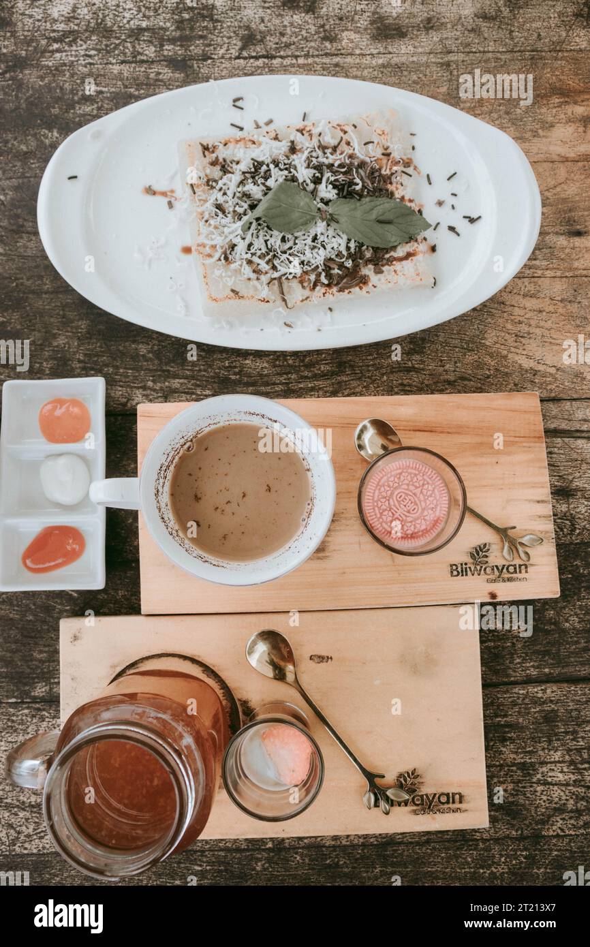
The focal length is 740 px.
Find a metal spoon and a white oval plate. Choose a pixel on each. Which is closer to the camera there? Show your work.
Metal spoon: pixel (390, 439), depth ≈ 43.2 cm
White oval plate: pixel (154, 235), depth ≈ 48.1 cm
Comparison: 43.2 < 48.1
Closer: metal spoon
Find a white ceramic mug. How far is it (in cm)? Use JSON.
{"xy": [164, 465], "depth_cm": 39.3}
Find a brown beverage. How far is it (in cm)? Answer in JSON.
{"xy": [240, 493], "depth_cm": 41.5}
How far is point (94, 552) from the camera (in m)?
0.48
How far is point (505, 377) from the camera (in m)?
0.50
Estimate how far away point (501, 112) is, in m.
0.51
